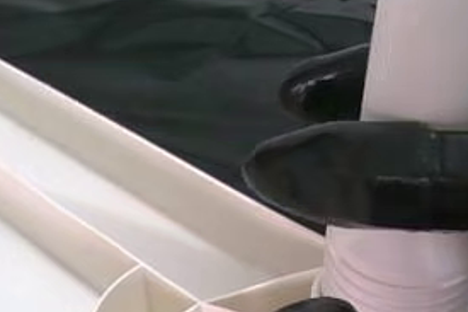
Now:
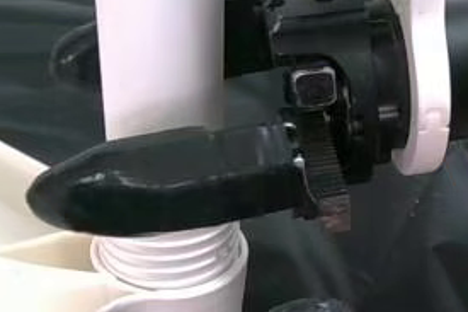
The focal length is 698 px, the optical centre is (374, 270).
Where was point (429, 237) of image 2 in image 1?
out of view
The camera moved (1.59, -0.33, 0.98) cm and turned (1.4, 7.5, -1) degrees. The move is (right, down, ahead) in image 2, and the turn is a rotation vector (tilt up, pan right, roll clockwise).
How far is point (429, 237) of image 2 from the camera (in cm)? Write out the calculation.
Same point in image 1: out of view, so can't triangulate
Depth by eye: about 33.4 cm
